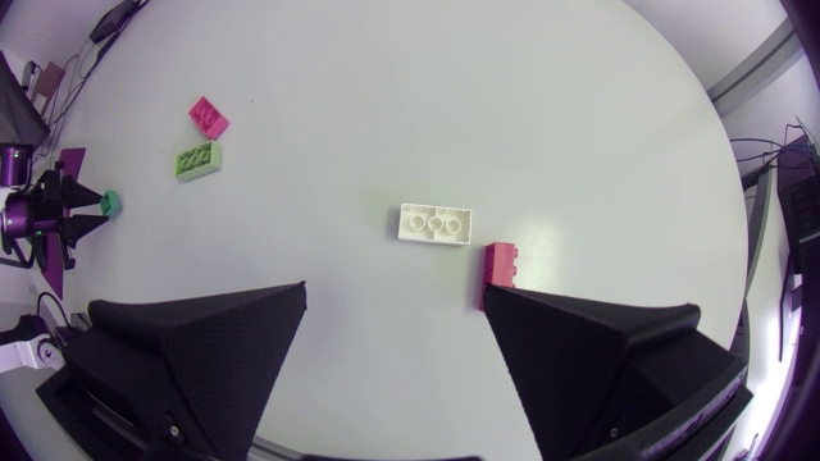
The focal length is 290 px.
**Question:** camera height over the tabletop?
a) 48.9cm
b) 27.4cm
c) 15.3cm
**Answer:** b)

